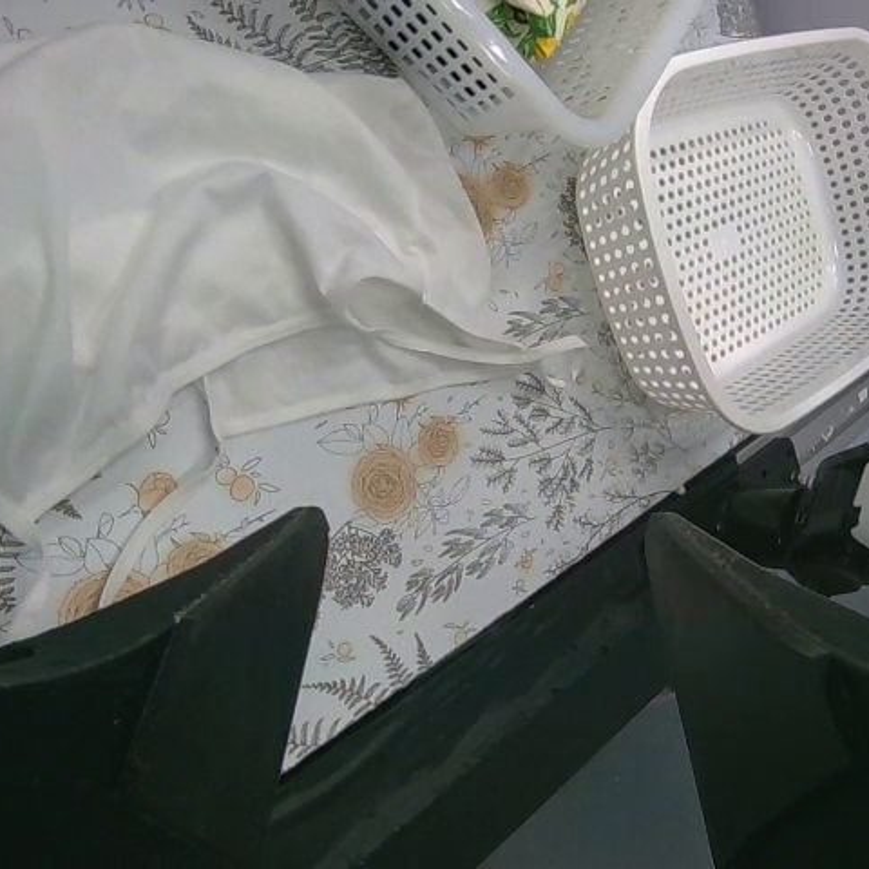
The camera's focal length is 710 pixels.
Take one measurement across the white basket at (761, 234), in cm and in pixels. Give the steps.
True size ≈ 24.0 cm
Opposite edges: (720, 48), (802, 415)
Apparent size = √((802 − 720)² + (415 − 48)²) = 376 px
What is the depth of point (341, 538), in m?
0.378
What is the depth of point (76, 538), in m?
0.308
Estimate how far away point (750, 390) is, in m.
0.522
